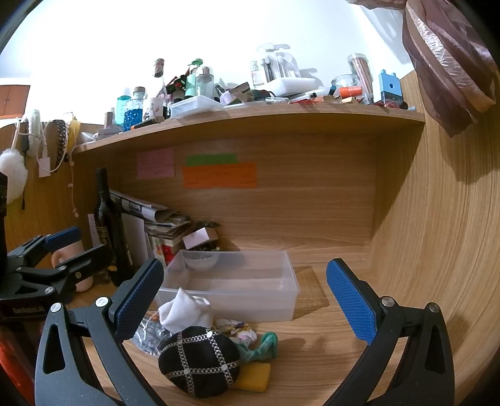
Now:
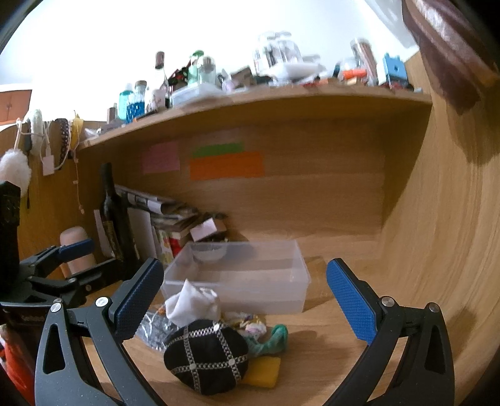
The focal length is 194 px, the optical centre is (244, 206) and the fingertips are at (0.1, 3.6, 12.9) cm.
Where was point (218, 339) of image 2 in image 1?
[211, 346]
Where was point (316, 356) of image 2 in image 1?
[304, 363]
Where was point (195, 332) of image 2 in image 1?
[189, 338]
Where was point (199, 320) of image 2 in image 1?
[192, 327]
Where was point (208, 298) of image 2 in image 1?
[201, 306]
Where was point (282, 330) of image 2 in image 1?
[272, 337]
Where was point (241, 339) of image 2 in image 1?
[233, 346]
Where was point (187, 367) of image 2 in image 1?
[182, 372]
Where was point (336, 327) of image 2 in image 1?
[324, 335]
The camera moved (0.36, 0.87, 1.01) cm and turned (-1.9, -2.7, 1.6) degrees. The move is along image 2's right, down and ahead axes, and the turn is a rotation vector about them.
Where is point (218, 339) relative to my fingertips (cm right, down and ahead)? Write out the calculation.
Same point in image 1: (211, 346)
Lens distortion: too large to triangulate
Depth by eye ≈ 18.6 cm
Right of the camera ≈ -3.0 cm
Down from the camera ≈ 15.6 cm
Offset = (right, down, depth) - fingertips = (-3.0, 15.6, 18.6) - (0.1, 3.6, 12.9) = (-3.1, 12.0, 5.7) cm
Between the fingers? no
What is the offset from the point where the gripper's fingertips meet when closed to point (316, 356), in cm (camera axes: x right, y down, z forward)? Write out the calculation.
Same point in image 1: (304, 363)
Lens distortion: too large to triangulate
Depth by eye ≈ 19.7 cm
Right of the camera ≈ 10.1 cm
Down from the camera ≈ 21.1 cm
Offset = (right, down, depth) - fingertips = (10.1, 21.1, 19.7) - (0.1, 3.6, 12.9) = (10.0, 17.5, 6.8) cm
Between the fingers? no
